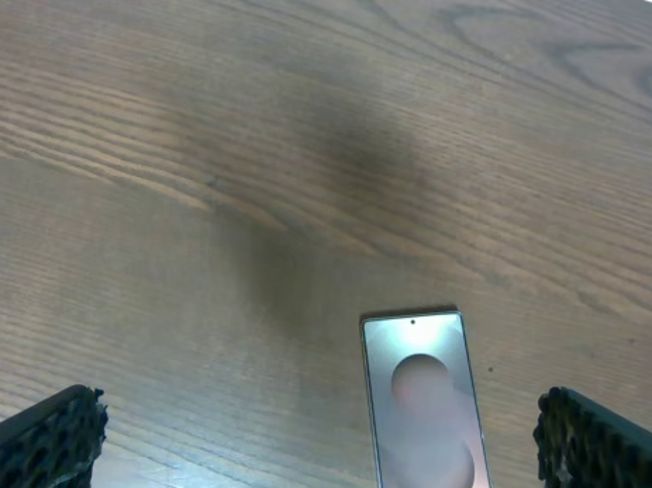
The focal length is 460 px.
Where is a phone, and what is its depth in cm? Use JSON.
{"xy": [423, 401], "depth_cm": 32.2}
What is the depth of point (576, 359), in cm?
35.3
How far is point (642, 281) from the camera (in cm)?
38.0
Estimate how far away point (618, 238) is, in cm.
39.0
